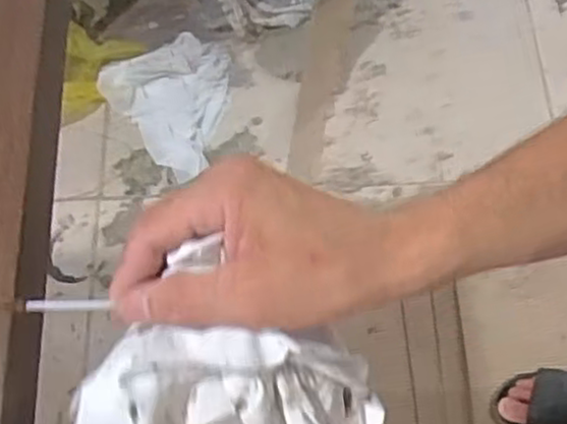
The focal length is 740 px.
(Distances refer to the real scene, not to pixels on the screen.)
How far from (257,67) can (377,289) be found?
1.172 m

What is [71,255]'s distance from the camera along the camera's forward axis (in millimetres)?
1278

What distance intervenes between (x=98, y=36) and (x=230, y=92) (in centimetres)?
28.3

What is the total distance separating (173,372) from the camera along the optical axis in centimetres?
32.6

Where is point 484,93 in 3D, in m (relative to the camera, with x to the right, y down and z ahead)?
(0.381, -0.225, 1.428)

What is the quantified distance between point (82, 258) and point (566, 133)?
1.055m

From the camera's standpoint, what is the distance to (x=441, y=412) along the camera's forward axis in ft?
3.583

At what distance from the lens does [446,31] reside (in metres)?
1.502

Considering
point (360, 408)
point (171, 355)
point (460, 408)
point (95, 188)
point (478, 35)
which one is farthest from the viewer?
point (478, 35)

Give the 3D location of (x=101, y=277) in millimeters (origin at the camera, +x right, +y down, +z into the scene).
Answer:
(-309, 111, 1255)

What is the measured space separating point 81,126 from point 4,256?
26.81 inches

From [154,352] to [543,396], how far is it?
2.965 feet

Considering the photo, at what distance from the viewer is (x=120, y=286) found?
33.5 centimetres

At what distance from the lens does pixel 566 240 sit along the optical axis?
0.342 metres

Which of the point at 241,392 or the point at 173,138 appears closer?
the point at 241,392

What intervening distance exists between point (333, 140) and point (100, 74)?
1.464ft

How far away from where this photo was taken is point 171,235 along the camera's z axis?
32.6 cm

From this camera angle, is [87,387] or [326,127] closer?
[87,387]

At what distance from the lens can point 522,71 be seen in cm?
145.9

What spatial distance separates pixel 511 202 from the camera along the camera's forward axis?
32.4cm

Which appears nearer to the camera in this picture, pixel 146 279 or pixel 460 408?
pixel 146 279

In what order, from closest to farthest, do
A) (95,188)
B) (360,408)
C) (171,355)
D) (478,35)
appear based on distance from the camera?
(171,355) < (360,408) < (95,188) < (478,35)

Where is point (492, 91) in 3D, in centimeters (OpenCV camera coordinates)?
(39.9, -23.0, 143.5)
